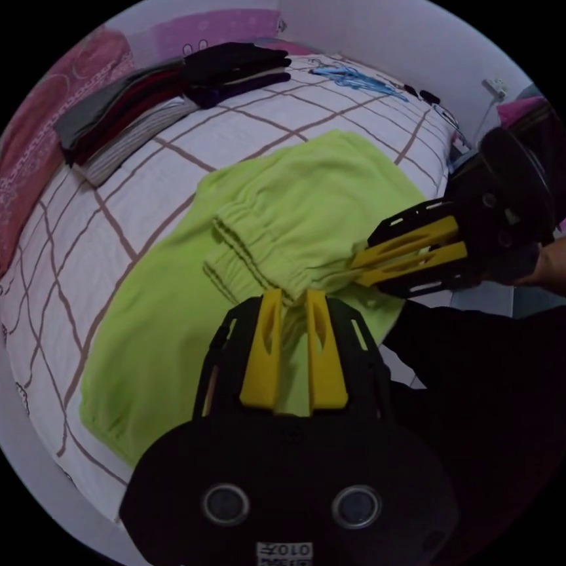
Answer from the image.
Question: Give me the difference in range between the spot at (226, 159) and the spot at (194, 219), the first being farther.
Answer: About 7.6 cm

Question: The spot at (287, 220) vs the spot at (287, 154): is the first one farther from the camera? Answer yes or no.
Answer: No

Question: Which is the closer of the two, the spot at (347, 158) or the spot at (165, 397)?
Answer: The spot at (165, 397)

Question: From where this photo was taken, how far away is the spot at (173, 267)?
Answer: About 20.0 cm

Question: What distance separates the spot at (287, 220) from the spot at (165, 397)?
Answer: About 26.2 cm

